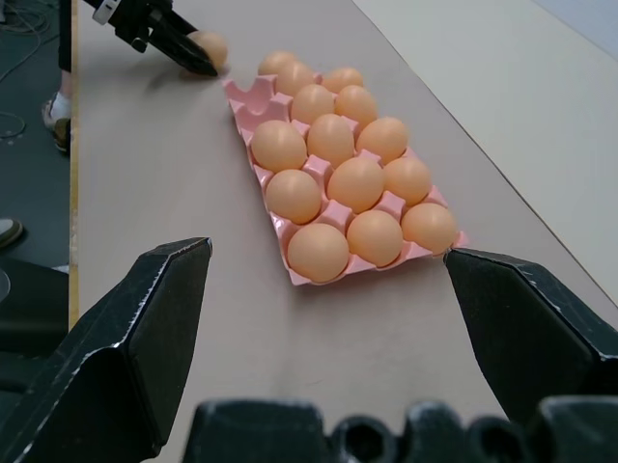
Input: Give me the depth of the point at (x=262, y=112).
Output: 347 millimetres
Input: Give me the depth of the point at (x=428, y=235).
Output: 265 millimetres
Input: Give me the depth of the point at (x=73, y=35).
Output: 446 millimetres
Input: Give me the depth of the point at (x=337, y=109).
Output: 347 millimetres
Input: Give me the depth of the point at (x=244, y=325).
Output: 242 millimetres
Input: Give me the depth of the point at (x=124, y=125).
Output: 352 millimetres
